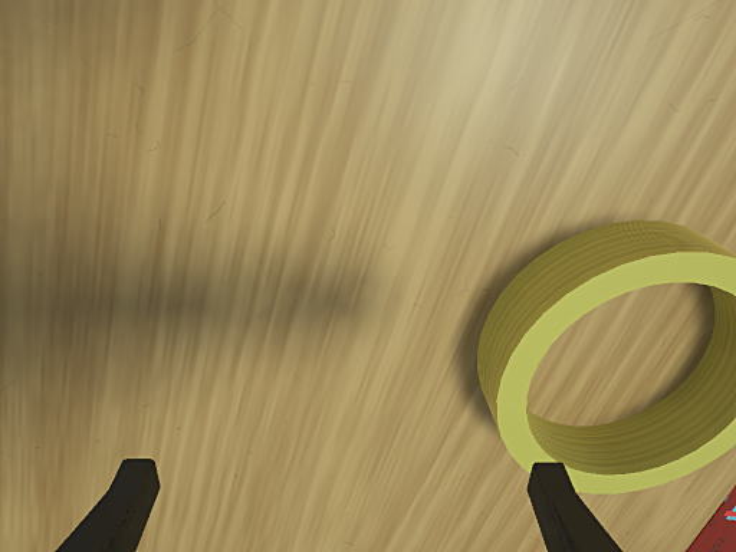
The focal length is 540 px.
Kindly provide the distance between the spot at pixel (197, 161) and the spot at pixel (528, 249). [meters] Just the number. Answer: 0.103
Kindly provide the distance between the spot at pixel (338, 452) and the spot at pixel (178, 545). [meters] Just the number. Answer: 0.082
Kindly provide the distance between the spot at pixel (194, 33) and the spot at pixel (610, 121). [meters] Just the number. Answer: 0.116
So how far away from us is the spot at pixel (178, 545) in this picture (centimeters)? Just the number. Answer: 22.1
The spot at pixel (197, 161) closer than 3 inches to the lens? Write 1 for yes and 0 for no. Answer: 0
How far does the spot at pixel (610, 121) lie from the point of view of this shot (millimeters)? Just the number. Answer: 153
